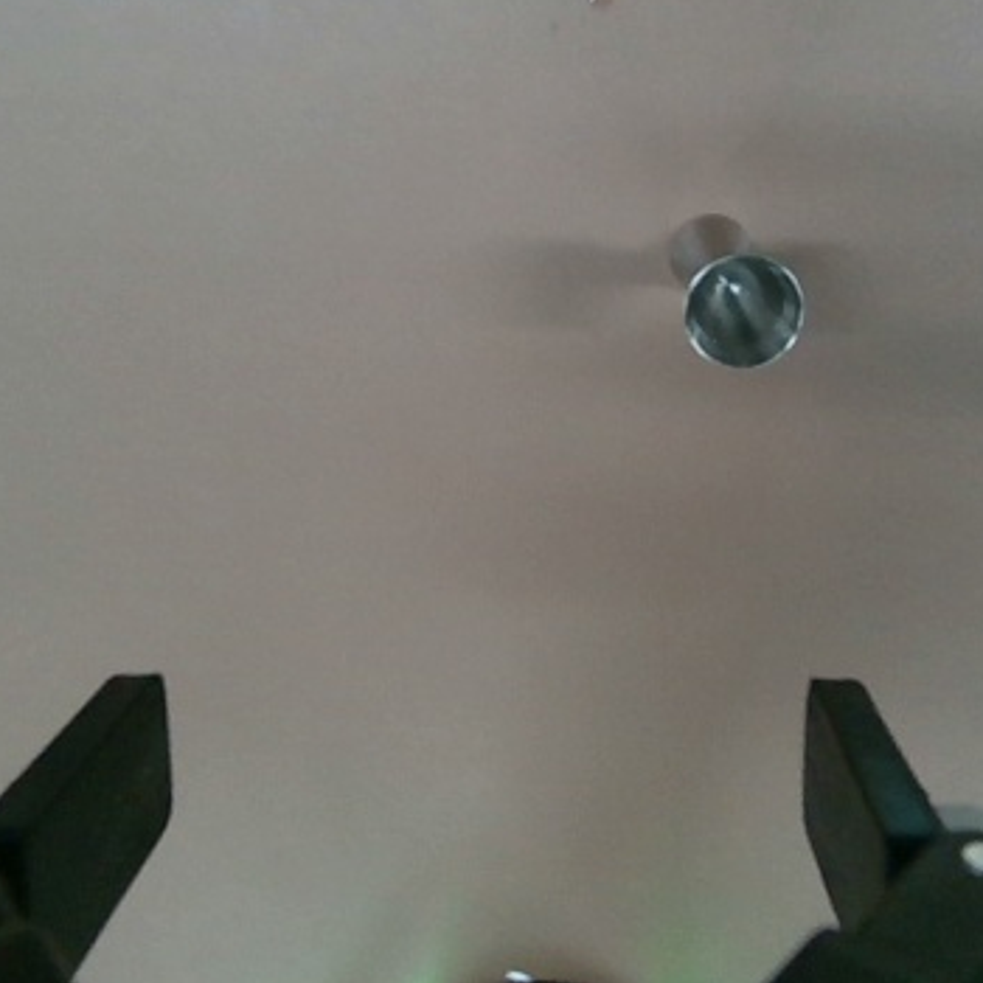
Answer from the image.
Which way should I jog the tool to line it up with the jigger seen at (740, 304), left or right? right
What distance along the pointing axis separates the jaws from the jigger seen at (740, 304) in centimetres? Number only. 27.5
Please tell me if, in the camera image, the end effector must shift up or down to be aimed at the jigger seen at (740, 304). up
